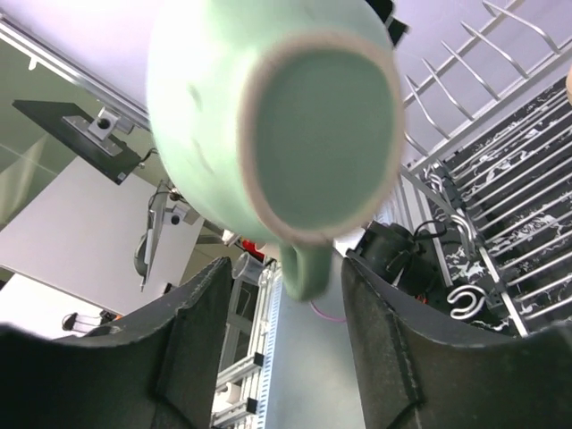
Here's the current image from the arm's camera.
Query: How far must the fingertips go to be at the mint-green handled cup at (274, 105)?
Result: 8.8 centimeters from the fingertips.
